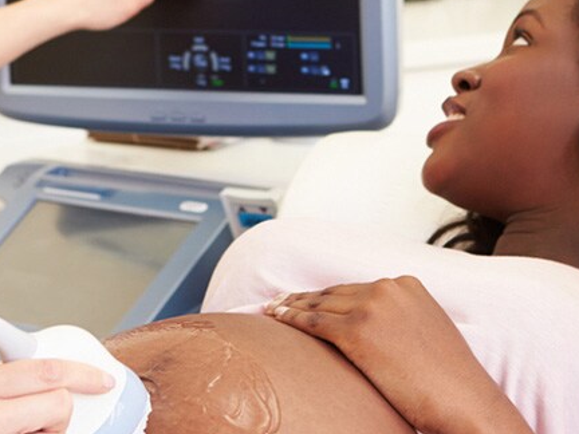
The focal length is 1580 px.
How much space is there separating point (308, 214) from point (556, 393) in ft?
1.87

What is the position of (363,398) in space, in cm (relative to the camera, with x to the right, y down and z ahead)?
(6, 14, 125)

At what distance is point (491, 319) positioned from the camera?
132cm

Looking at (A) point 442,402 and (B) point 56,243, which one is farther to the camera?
(B) point 56,243

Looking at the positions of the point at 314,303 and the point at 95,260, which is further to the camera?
the point at 95,260

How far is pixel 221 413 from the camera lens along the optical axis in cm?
120

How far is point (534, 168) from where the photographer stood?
155 centimetres

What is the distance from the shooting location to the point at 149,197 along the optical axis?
200 cm

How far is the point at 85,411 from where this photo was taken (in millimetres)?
1077

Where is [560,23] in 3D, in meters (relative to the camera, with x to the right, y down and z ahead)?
(0.28, -0.20, 1.59)

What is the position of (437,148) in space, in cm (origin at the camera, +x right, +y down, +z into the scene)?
(15, -7, 157)

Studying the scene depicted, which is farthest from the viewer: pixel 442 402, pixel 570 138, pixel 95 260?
pixel 95 260

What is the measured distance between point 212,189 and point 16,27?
0.34 m

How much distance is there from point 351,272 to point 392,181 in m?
0.43

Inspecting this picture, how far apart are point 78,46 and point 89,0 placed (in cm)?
16

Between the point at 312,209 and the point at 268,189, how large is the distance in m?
0.15

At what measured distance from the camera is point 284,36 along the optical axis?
1.91 metres

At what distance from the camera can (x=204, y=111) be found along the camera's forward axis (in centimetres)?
198

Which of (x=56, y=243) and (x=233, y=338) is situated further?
(x=56, y=243)

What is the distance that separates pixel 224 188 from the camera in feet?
6.53

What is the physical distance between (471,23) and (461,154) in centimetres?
203

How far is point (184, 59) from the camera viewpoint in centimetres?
197

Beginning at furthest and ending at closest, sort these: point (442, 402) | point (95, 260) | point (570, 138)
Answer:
point (95, 260)
point (570, 138)
point (442, 402)
